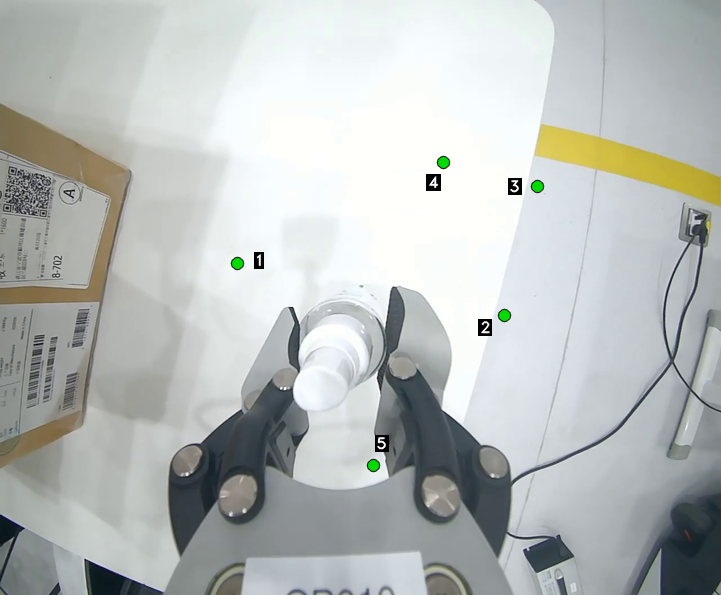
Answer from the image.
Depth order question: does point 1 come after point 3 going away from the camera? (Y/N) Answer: N.
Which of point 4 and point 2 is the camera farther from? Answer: Comparing point 2 and point 4, the more distant object is point 2.
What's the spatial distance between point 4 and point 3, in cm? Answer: In the real scene, point 4 and point 3 are separated by 83.6 cm, point to point.
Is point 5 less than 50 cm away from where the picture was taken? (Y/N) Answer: Y.
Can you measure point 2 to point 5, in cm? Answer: Straight-line distance, point 2 to point 5: 77.4 cm.
